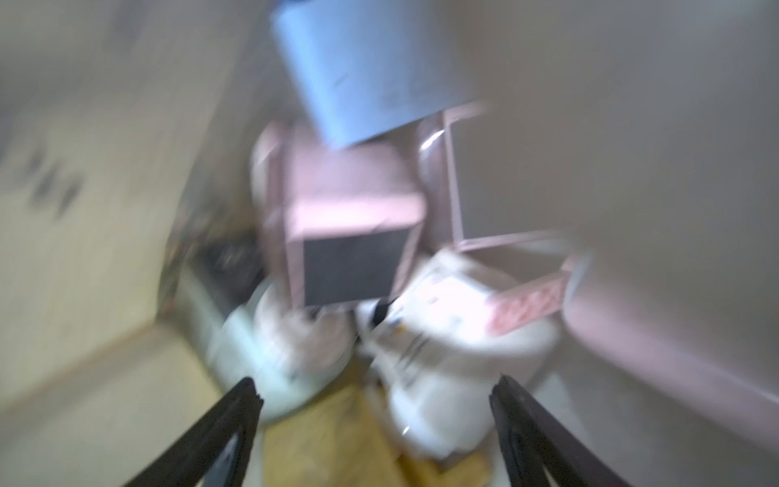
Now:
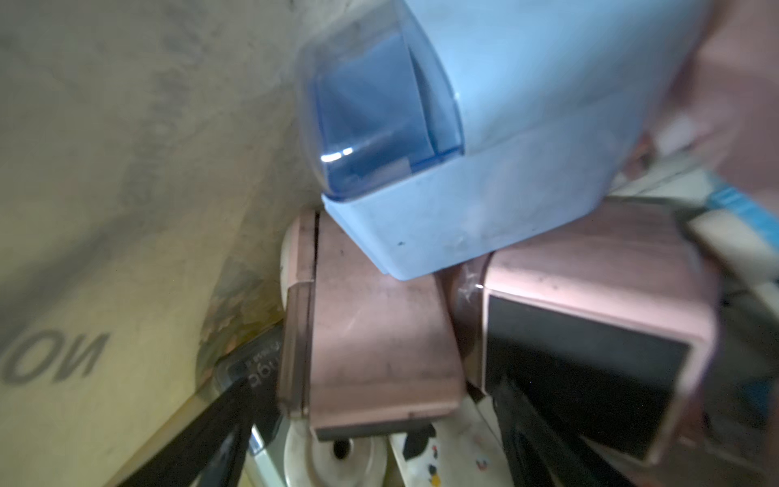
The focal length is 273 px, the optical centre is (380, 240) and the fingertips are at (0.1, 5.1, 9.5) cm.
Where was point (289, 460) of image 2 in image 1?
[263, 316]
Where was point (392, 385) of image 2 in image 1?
[363, 199]
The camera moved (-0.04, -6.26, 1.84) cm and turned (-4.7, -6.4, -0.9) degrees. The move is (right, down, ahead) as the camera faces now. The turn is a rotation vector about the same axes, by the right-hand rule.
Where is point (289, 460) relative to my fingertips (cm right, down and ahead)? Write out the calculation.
Same point in image 1: (263, 316)
Lens distortion: small
With the camera's turn undone = (263, 316) rotated by (4.7, 6.4, 0.9) degrees = (298, 288)
Disparity in y = 288 - 460 = -172 px
Pixels from centre = 288 - 240 = 48 px
Depth = (focal length * move down - pixels from centre * move ahead) / disparity = (273 * (-6.26) - 48 * 1.84) / (-172) = (-1708.98 - 88.32) / (-172) = -1797.3 / (-172) = 10.4 cm
Right of the camera: about -3.5 cm
Down from the camera: about 7.8 cm
From the fingertips = (right, down, depth) - fingertips = (-3.5, 7.8, 10.4) - (0.1, 5.1, 9.5) = (-3.6, 2.7, 0.9) cm
If I closed now, would that point be between the fingertips? no
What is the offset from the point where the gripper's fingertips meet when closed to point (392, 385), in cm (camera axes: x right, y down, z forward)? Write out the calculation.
Same point in image 1: (363, 199)
Lens distortion: small
With the camera's turn undone = (363, 199) rotated by (4.7, 6.4, 0.9) degrees = (394, 176)
Disparity in y = 176 - 385 = -209 px
Pixels from centre = 176 - 240 = -64 px
Depth = (focal length * move down - pixels from centre * move ahead) / disparity = (273 * (-6.26) - (-64) * 1.84) / (-209) = (-1708.98 - (-117.76)) / (-209) = -1591.22 / (-209) = 7.6 cm
Right of the camera: about 0.3 cm
Down from the camera: about 3.8 cm
From the fingertips = (right, down, depth) - fingertips = (0.3, 3.8, 7.6) - (0.1, 5.1, 9.5) = (0.2, -1.3, -1.9) cm
If I closed now, would that point be between the fingertips? no
